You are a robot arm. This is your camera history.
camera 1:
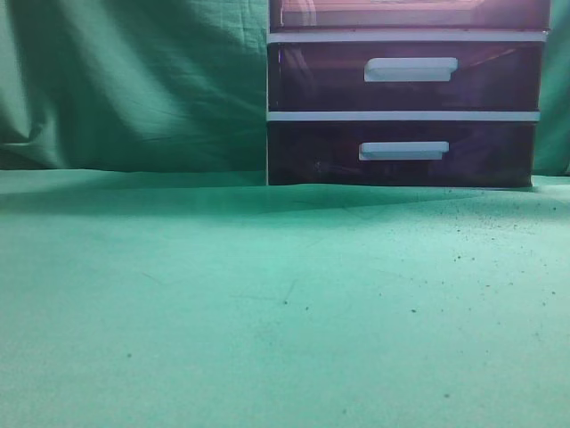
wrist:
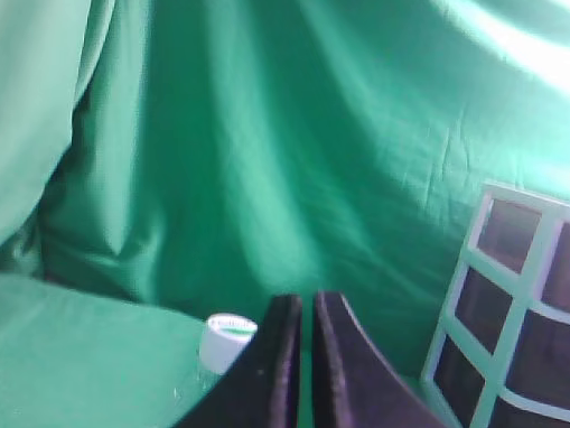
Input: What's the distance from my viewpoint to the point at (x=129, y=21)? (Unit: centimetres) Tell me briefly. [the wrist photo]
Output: 55.5 cm from the camera.
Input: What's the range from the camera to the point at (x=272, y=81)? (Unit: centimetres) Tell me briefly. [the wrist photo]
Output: It's roughly 58.8 cm from the lens.
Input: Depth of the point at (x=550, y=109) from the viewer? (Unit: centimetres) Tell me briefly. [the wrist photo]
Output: About 58.6 cm from the camera.
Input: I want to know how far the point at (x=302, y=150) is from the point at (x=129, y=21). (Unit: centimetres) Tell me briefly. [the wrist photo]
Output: Roughly 22.4 cm in a straight line.
